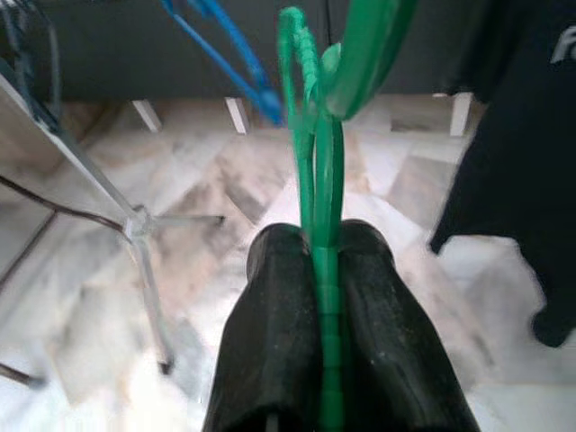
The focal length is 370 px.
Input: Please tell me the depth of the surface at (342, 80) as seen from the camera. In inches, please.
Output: 2.9 in
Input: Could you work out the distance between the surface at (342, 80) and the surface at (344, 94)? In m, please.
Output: 0.003 m
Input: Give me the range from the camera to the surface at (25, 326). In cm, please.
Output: 101.9 cm
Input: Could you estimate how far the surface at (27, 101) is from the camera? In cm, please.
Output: 40.5 cm
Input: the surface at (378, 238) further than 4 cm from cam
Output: Yes
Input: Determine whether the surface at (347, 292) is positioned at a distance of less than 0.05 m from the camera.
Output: No
